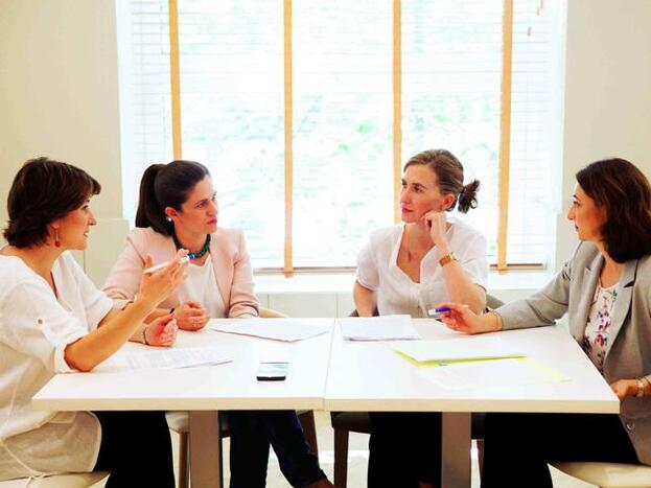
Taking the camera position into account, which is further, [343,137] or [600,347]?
[343,137]

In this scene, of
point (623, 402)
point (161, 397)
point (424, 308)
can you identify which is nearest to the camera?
point (161, 397)

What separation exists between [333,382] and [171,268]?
1.57ft

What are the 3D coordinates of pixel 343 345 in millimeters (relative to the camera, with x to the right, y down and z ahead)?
(48, 276, 2256)

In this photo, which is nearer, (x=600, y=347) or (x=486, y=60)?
(x=600, y=347)

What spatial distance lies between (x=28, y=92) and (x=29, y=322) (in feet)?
6.76

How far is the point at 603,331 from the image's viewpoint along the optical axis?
225cm

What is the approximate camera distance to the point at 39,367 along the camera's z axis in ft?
6.61

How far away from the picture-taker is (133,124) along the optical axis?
3.94 m

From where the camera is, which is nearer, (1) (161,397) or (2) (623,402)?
(1) (161,397)

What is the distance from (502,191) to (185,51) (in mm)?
1626

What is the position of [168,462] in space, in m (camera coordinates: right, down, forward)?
(-0.42, 0.58, 2.21)

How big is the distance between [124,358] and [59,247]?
1.14ft

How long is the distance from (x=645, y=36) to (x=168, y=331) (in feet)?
8.50

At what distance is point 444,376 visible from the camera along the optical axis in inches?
76.0

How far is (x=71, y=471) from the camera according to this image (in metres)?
2.00

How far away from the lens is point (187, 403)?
179 centimetres

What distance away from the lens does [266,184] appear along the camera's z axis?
3985mm

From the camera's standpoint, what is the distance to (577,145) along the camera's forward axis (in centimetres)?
373

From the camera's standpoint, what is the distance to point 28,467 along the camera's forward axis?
6.43 ft

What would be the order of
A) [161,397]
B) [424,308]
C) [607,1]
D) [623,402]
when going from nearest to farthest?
1. [161,397]
2. [623,402]
3. [424,308]
4. [607,1]

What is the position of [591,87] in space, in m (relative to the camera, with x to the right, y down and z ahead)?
(1.19, -0.70, 3.70)

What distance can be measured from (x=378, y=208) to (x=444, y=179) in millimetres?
1116
